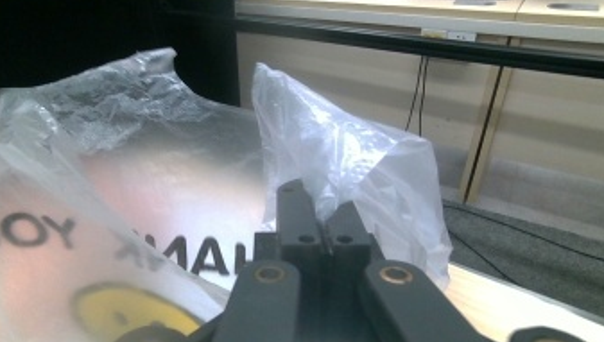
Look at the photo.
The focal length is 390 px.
Query: For the log: distance between the surface at (332, 321) and the surface at (411, 95)? Roughly is fine. Reply in plain English.
Result: Looks like 1.5 m.
Query: Which of the surface at (332, 321) and the surface at (526, 215) is at the front, depth-wise? Reply in plain English.
Result: Going with the surface at (332, 321).
Query: Which object has the greater depth, the surface at (255, 20) or the surface at (411, 95)? Reply in plain English.
Result: The more distant is the surface at (411, 95).
Query: Would the surface at (540, 210) be more than 1 m from the camera in this shot?
Result: Yep.
